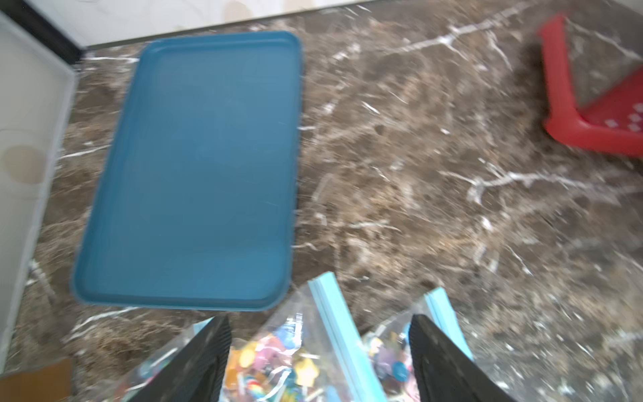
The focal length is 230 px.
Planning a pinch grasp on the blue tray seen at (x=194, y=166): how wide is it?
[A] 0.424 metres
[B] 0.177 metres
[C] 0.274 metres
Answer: [C] 0.274 metres
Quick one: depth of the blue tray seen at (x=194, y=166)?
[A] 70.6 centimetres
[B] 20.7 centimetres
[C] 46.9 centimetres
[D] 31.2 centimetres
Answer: [D] 31.2 centimetres
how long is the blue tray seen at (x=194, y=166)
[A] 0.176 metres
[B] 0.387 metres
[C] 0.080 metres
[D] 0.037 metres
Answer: [B] 0.387 metres
